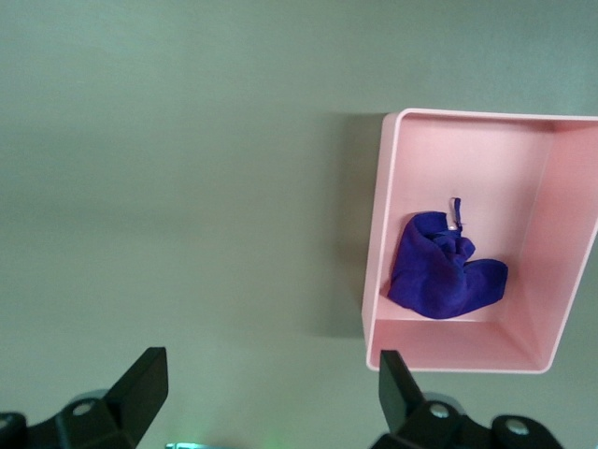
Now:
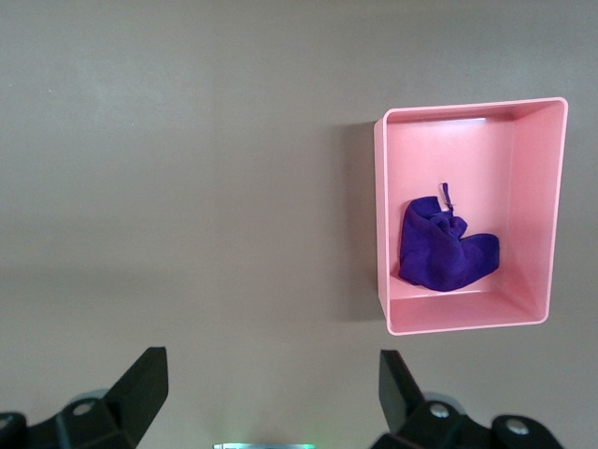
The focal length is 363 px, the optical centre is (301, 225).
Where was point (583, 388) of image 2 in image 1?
[566, 426]
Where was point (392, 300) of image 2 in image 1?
[378, 320]
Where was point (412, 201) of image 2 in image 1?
[416, 215]
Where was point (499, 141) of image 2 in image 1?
[530, 157]
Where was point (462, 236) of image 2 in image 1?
[468, 260]
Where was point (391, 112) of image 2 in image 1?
[408, 113]
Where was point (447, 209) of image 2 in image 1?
[455, 227]
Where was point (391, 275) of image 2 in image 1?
[380, 293]
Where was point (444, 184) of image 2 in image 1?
[456, 199]
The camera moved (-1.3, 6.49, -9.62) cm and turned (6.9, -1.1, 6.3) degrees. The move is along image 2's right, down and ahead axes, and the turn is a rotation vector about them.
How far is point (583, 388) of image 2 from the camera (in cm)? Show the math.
Match in image 1: (566, 426)
Lens distortion: small
With the camera's turn undone = (566, 426) rotated by (-6.9, 1.1, -6.3) degrees = (622, 456)
Parallax in y = 456 - 388 = 68 px
Pixels from centre = 456 - 225 = 231 px
Depth = (focal length * move down - pixels from centre * move ahead) / parallax = (363 * 6.49 - 231 * (-9.62)) / 68 = (2355.87 - (-2222.22)) / 68 = 4578.09 / 68 = 67.3 cm
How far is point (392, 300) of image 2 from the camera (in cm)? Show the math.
Match in image 1: (378, 320)
Lens distortion: small
With the camera's turn undone = (378, 320) rotated by (-6.9, 1.1, -6.3) degrees = (401, 359)
Parallax in y = 359 - 300 = 59 px
Pixels from centre = 359 - 225 = 134 px
Depth = (focal length * move down - pixels from centre * move ahead) / parallax = (363 * 6.49 - 134 * (-9.62)) / 59 = (2355.87 - (-1289.08)) / 59 = 3644.95 / 59 = 61.8 cm
